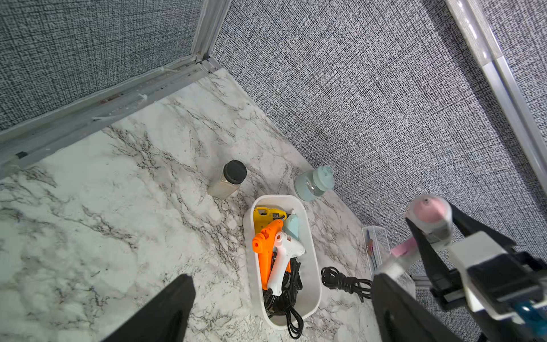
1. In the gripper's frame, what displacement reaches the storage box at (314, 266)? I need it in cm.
Right 8.3 cm; down 30.5 cm; forward 25.4 cm
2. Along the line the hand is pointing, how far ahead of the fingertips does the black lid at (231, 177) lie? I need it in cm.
25.1 cm
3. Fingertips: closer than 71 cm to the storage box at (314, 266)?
Yep
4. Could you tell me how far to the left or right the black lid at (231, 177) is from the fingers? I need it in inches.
Left 3.5 in
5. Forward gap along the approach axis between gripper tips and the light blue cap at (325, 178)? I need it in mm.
400 mm
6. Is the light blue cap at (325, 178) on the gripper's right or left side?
Right
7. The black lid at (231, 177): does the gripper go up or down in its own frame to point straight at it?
Down
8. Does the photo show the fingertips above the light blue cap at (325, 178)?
Nope
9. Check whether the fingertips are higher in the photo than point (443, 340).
Yep
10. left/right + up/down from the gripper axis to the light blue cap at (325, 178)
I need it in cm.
Right 12.5 cm; down 15.7 cm
